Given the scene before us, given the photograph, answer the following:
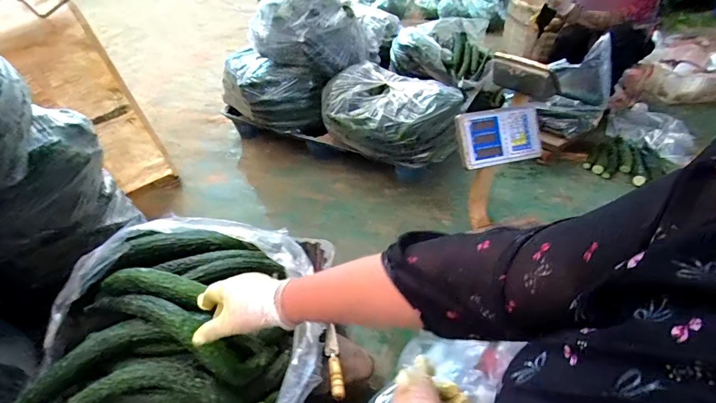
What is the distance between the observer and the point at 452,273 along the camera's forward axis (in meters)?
0.34

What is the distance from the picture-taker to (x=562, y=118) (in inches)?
58.53

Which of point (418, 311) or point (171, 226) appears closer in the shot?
point (418, 311)

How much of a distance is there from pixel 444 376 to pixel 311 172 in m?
0.94

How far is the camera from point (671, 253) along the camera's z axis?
175 millimetres

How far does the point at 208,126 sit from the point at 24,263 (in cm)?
135.9

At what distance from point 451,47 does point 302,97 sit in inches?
42.69

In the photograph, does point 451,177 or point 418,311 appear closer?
point 418,311

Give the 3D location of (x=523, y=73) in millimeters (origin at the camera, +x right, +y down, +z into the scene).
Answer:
(597, -462, 1303)

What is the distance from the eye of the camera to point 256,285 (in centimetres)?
47.2

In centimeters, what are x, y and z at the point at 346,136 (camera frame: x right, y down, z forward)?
(-4.1, -23.0, 128.3)

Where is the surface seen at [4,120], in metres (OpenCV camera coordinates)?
(-0.599, -0.137, 0.611)

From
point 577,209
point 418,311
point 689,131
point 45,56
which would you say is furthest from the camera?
point 689,131

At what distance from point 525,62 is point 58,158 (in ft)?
4.53

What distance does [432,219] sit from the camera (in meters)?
1.24

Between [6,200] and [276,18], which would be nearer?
[6,200]

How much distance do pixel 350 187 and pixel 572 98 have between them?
39.79 inches

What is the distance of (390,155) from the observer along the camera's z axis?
1.28 meters

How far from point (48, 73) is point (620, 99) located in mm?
2387

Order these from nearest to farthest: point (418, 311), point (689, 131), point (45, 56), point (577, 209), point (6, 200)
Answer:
point (418, 311) < point (6, 200) < point (45, 56) < point (577, 209) < point (689, 131)

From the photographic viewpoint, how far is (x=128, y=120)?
1.24 metres

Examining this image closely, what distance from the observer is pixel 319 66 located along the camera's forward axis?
1390 millimetres

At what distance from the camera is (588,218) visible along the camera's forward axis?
0.27 metres
